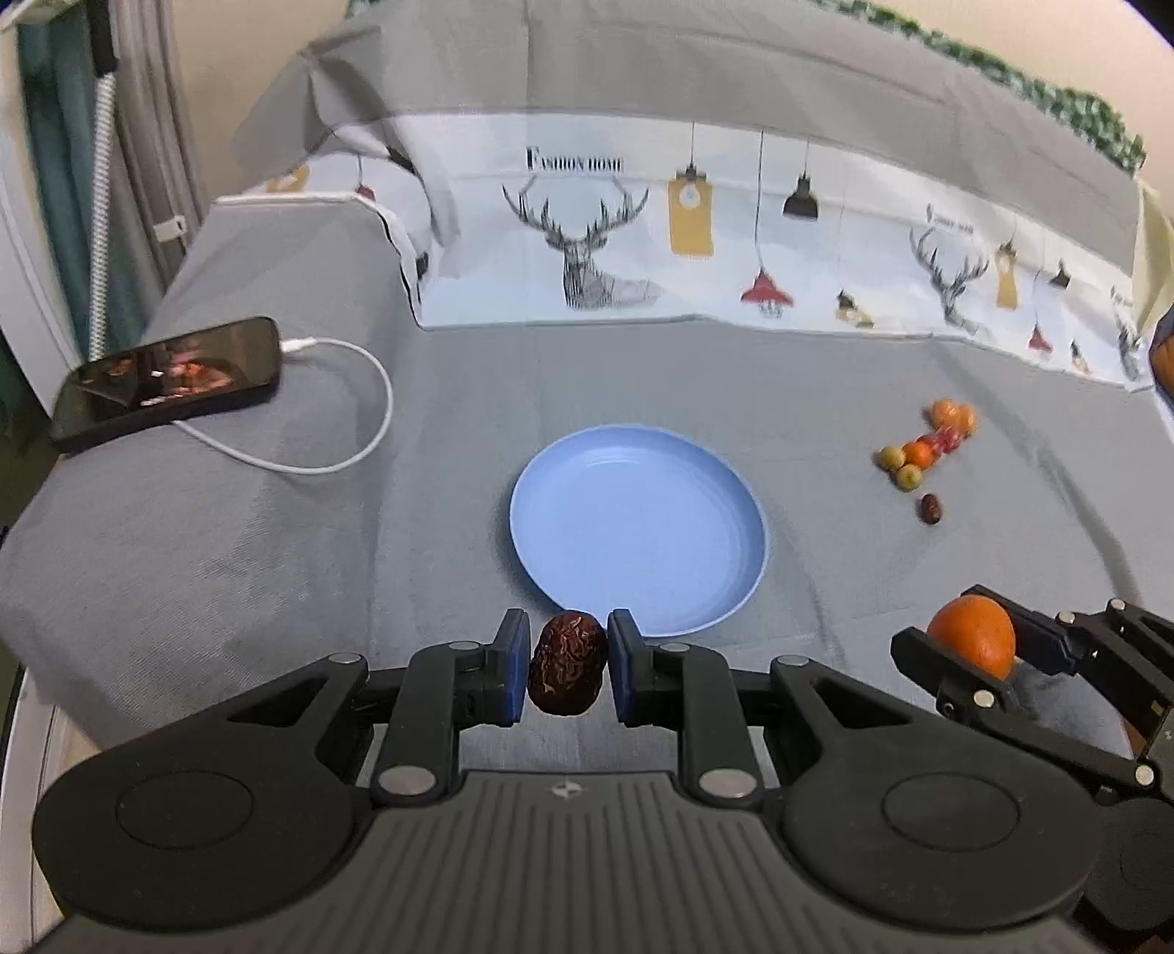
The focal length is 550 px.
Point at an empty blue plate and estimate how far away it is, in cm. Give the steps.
Position in the image: (639, 529)
Edges: (512, 497), (767, 559)
Span in the image = sqrt((767 - 512)^2 + (559 - 497)^2) = 262 px
True span: about 19.8 cm
Distance = focal length * true span / span in the image = 550 * 19.8 / 262 = 41.6 cm
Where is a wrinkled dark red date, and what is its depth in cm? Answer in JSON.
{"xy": [567, 663], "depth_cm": 12.6}
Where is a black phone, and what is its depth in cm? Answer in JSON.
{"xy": [169, 382], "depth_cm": 25.2}
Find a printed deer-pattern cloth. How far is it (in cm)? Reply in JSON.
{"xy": [661, 243], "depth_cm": 64.8}
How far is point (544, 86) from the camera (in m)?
0.538
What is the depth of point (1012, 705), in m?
0.109
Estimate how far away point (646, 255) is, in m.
0.649
